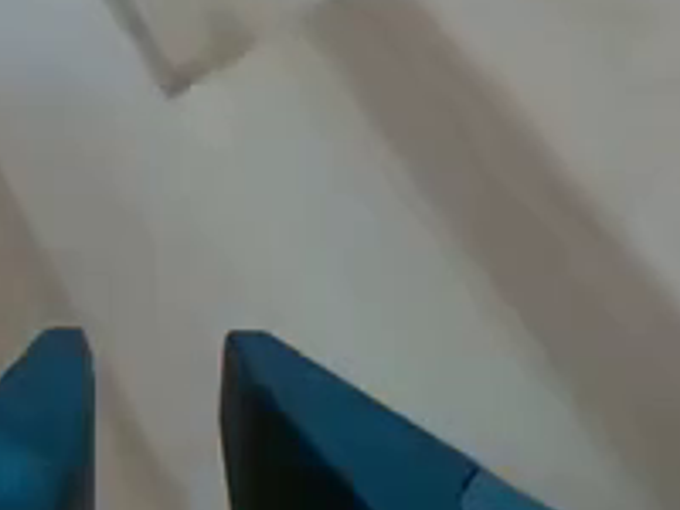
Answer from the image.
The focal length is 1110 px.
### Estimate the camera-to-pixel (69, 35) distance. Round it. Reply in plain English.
Close to 20 cm.

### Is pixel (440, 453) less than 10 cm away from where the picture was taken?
yes

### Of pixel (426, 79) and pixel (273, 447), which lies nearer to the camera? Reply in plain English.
Pixel (273, 447) is nearer the lens.

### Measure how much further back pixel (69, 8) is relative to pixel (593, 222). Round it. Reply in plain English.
by 3 cm

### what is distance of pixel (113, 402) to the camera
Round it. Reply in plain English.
18 cm, roughly.

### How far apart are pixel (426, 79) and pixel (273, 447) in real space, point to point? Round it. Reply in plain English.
Approximately 11 cm.

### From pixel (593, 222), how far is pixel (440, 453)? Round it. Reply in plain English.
Roughly 10 cm in a straight line.

